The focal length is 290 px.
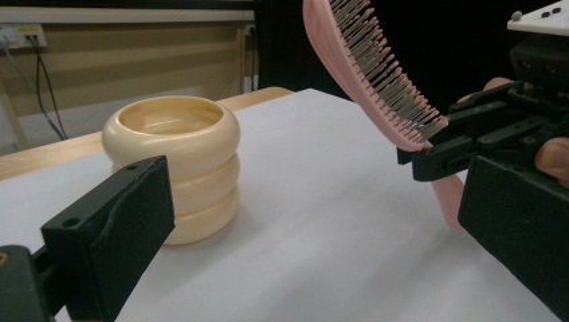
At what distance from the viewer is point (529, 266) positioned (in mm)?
73

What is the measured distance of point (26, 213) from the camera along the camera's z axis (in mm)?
260

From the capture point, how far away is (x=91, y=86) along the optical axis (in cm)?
134.1

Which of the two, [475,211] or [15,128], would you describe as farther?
[15,128]

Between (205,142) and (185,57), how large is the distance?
1595 mm

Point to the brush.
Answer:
(375,74)

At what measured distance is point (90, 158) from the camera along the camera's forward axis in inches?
13.59

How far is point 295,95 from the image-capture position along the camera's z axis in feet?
1.902

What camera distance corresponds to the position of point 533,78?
20.5cm

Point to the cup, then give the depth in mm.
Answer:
(175, 154), 196 mm

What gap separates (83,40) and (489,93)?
5.002 feet

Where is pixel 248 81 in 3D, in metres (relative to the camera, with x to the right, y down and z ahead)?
(-0.241, -0.544, 1.983)

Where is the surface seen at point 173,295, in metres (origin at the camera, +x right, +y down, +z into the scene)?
(-0.078, 0.095, 0.205)

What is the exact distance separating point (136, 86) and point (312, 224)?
1511mm

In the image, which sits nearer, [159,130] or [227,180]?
[227,180]

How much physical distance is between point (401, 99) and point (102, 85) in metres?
1.547

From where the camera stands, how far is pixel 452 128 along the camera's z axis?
211 millimetres

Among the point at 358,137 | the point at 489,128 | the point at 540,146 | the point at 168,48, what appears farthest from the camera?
the point at 168,48

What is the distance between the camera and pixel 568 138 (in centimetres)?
17.8
